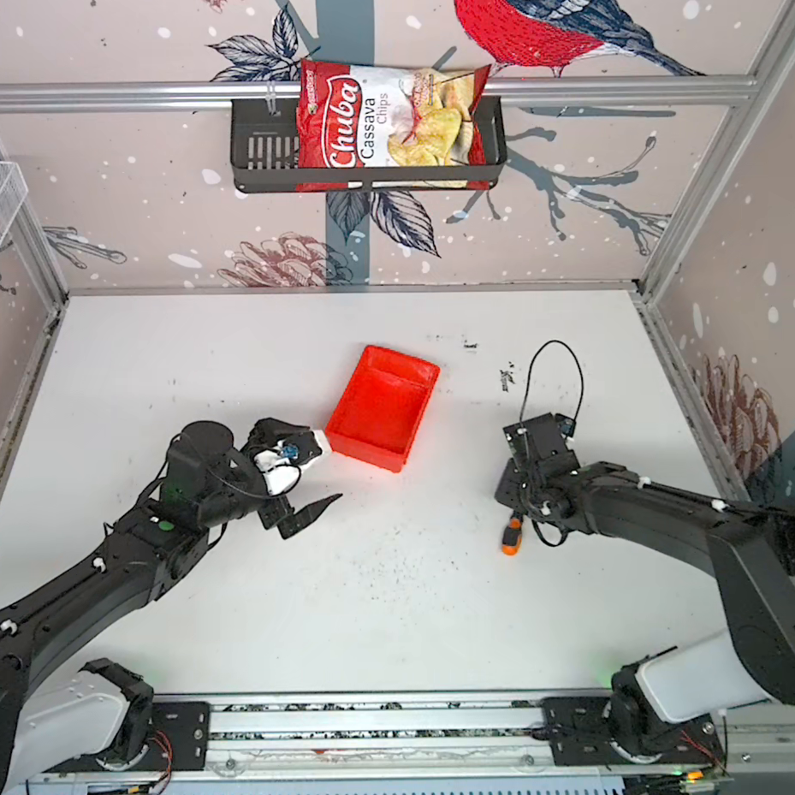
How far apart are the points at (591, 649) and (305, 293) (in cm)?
79.2
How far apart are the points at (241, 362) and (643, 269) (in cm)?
81.8
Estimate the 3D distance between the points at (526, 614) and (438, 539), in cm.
15.0
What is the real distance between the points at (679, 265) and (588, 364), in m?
0.287
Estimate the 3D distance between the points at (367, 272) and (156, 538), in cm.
76.7
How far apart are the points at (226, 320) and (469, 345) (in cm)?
45.9
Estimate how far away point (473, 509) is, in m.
0.952
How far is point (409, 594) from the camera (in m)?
0.863
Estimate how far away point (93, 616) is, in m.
0.650
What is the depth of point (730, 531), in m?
0.481
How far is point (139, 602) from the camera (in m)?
0.576
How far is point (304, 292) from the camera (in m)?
1.288
